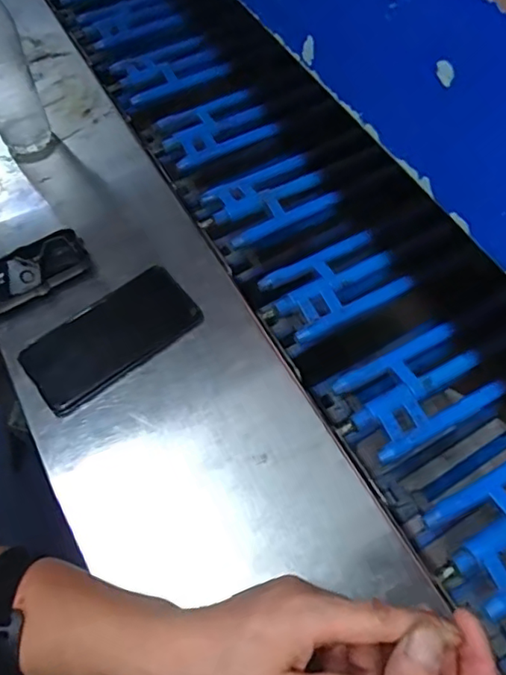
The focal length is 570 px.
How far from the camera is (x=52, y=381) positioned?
515 millimetres

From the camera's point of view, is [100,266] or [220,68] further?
[220,68]

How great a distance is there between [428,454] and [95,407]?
439 mm

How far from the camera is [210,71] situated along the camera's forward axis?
77.6 cm

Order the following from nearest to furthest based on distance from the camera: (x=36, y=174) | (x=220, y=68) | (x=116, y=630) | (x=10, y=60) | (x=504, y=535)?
(x=116, y=630), (x=504, y=535), (x=10, y=60), (x=36, y=174), (x=220, y=68)

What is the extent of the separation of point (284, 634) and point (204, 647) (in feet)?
0.139

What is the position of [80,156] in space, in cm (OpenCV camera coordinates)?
(-20.9, -21.9, 66.9)

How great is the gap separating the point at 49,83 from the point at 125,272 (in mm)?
330

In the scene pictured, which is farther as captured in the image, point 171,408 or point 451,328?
point 451,328

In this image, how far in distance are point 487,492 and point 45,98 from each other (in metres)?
0.675

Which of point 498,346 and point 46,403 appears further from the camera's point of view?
point 498,346

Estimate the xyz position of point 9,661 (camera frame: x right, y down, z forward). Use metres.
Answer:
(-0.134, 0.177, 0.326)

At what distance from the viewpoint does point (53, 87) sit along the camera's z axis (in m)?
0.716

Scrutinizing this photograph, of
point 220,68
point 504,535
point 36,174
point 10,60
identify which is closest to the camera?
point 504,535

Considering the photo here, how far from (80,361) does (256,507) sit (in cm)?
20.5

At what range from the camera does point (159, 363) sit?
0.532m

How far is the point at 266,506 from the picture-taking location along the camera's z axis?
476 millimetres

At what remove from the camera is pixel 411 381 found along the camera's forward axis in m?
0.567

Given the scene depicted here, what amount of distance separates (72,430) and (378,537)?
0.890ft

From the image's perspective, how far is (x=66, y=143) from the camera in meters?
0.671

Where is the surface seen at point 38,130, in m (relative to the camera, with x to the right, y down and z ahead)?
(-0.254, -0.246, 0.652)

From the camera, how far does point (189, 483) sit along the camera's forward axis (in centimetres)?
48.9

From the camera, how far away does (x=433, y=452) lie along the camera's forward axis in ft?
2.447
